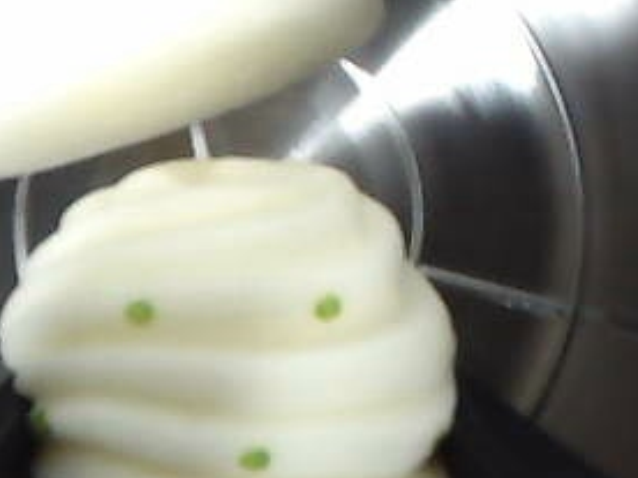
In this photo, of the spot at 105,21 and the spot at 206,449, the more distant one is the spot at 105,21.
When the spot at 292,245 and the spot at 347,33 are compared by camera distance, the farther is the spot at 347,33.
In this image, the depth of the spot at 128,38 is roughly 11.6 cm.
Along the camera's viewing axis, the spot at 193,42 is 11.7 cm out.
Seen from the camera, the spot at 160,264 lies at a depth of 9.8 cm.
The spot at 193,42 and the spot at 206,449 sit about 4.7 cm from each other.
